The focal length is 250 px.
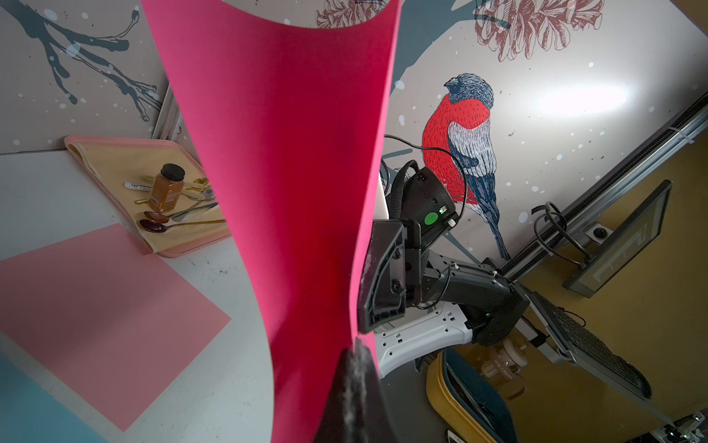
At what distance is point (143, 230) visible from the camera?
1.674 ft

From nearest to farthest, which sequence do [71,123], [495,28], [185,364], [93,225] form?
1. [185,364]
2. [93,225]
3. [495,28]
4. [71,123]

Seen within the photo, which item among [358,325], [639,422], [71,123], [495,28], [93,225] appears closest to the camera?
[358,325]

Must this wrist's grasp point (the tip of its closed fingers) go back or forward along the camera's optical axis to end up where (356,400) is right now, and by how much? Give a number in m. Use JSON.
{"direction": "back", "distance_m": 0.026}

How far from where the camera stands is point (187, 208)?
63.8 cm

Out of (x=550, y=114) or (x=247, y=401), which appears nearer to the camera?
(x=247, y=401)

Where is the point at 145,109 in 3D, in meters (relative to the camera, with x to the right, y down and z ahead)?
(-0.593, -0.288, 0.711)

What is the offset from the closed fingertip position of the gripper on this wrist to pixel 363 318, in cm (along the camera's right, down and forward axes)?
(0.6, -0.2, 3.3)

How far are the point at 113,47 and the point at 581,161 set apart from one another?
109.8 centimetres

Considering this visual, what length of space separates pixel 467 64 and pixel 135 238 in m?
0.797

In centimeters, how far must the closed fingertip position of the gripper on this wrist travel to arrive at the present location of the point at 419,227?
11.9

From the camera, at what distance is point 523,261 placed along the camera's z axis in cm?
63.9

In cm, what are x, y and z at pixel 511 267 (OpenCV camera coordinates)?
(41.9, 12.6, 65.5)

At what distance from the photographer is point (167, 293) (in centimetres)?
47.3

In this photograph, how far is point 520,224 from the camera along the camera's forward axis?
2.108 ft

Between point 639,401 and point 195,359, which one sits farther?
point 639,401

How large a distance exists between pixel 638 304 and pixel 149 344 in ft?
3.651

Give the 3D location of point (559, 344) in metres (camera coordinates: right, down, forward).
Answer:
(0.413, 0.239, 0.494)

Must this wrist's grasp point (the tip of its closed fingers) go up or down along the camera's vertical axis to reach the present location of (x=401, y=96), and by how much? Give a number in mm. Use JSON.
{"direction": "up", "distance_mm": 328}

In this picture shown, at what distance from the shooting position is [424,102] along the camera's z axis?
0.606 m

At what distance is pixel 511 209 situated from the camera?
25.05 inches

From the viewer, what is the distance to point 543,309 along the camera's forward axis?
555mm

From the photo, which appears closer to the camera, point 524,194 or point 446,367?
point 524,194

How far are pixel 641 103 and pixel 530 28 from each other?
272mm

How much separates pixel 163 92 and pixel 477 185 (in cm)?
92.1

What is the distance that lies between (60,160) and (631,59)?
1197mm

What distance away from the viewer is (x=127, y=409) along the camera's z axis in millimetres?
338
